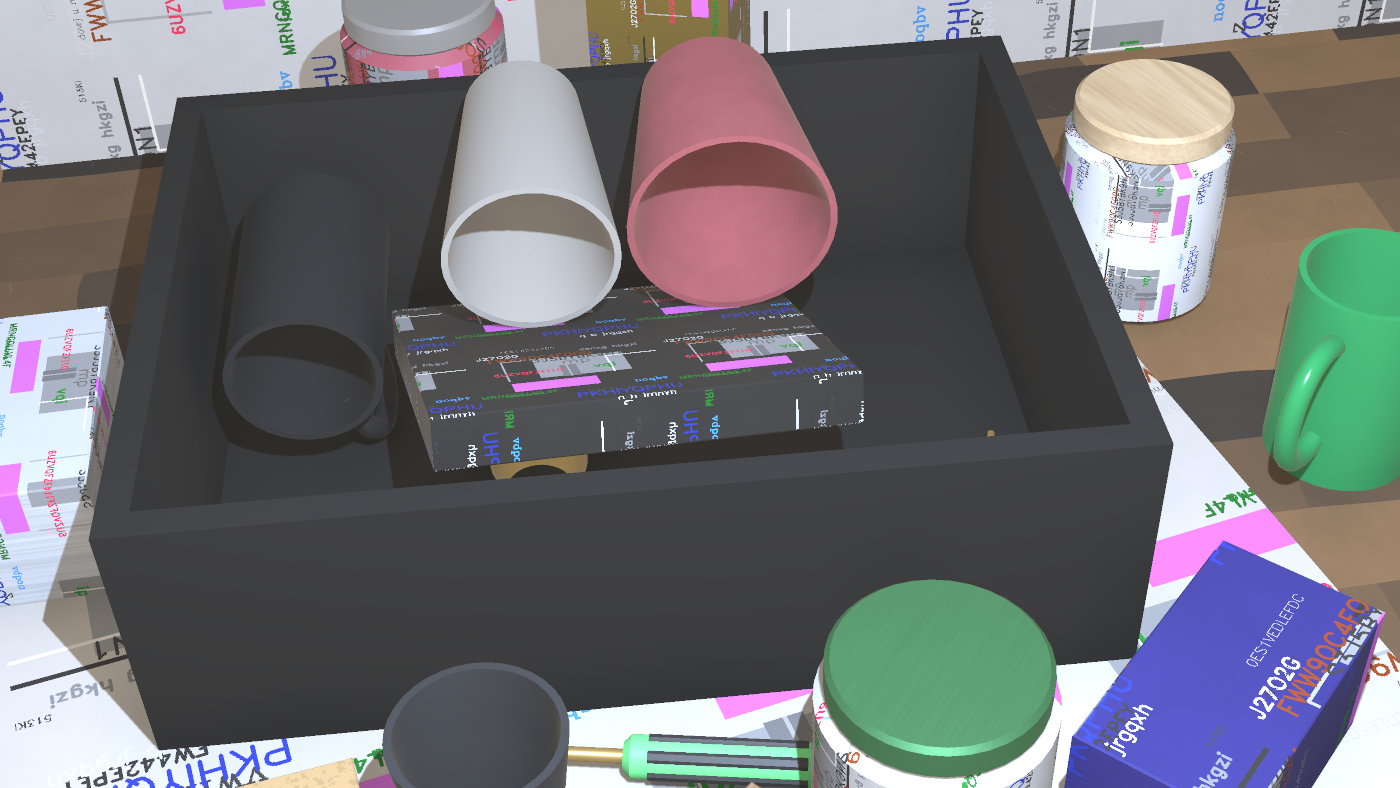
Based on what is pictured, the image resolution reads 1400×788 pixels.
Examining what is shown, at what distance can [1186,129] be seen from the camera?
35.28 inches

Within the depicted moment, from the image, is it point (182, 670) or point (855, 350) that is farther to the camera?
point (855, 350)

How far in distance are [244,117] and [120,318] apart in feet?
0.466

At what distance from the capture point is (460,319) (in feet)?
2.809

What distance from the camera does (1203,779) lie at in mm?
669

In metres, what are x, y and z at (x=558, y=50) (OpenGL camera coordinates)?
(-0.096, 0.232, -1.302)

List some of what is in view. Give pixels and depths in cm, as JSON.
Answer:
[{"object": "jar", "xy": [935, 693], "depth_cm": 65.4}]

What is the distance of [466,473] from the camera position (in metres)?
0.890

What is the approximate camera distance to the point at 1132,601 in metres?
0.775

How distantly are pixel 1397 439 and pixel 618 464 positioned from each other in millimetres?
349

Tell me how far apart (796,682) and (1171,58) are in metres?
0.542

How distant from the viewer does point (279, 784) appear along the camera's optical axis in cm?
73.6

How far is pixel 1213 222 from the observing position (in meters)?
0.932

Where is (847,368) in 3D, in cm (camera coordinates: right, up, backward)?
(6.0, 1.0, -78.2)

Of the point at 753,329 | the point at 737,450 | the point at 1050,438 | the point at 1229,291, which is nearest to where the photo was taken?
the point at 1050,438

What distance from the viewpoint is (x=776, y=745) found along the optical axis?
746 millimetres

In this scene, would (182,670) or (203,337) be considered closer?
(182,670)

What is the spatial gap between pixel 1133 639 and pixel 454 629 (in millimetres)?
276
